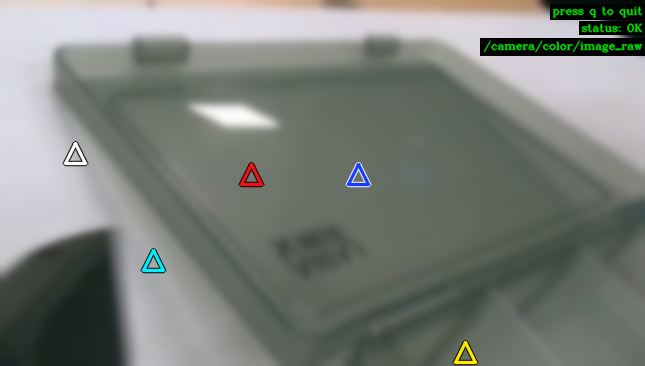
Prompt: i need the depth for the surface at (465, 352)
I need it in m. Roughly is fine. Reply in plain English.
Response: The camera's distance to the surface at (465, 352) comes out to 0.16m.

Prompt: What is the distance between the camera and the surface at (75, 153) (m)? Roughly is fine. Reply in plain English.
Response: The surface at (75, 153) lies at roughly 0.20m from the camera.

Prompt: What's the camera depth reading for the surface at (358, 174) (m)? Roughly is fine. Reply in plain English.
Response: Along the camera's viewing axis, the surface at (358, 174) is 0.24m out.

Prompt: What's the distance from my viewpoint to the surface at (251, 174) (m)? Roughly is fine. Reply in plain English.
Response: The distance from the camera to the surface at (251, 174) is 0.22m.

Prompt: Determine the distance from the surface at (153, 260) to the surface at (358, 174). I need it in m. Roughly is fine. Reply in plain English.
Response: The surface at (153, 260) and the surface at (358, 174) sit about 0.09m from each other.

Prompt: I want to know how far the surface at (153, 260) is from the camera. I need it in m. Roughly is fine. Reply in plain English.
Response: The camera sees the surface at (153, 260) at a depth of 0.18m.

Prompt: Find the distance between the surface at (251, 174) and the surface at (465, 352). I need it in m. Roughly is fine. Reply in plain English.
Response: A string stretched from the surface at (251, 174) to the surface at (465, 352) would measure 0.10m.

